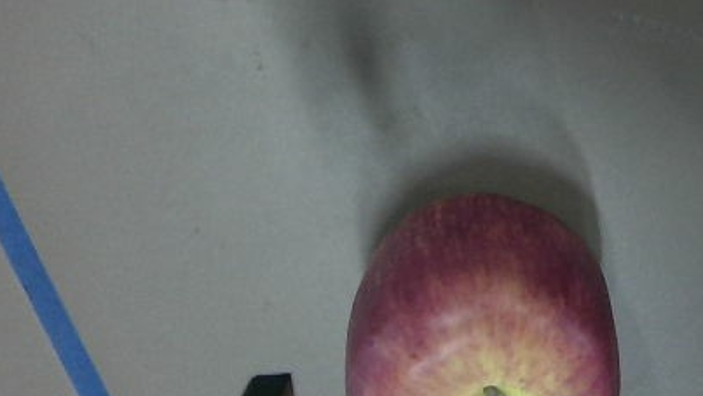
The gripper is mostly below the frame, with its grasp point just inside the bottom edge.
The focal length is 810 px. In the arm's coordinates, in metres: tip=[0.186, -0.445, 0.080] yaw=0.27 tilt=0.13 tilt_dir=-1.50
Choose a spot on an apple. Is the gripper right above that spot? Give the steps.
Apple: pixel (482, 370)
Going straight down, the gripper lands at: (531, 311)
Gap right in the image ≈ -0.012 m
Gap up in the image ≈ -0.013 m
Image right, in the arm's axes = (cos(yaw), sin(yaw)) = (cos(0.27), sin(0.27)) = (0.964, 0.267)
Image up, in the arm's axes = (-sin(yaw), cos(yaw)) = (-0.267, 0.964)
Move = gap right * image right + gap up * image up = -0.012 * (0.964, 0.267) + (-0.013) * (-0.267, 0.964) = (-0.008, -0.016) m
Goal = tip + move = (0.186, -0.445) + (-0.008, -0.016) = (0.178, -0.461) m
Distance to move = sqrt((-0.008)^2 + (-0.016)^2) = 0.018 m
Lined up (within 0.02 m)? 0.018 < 0.02, so yes
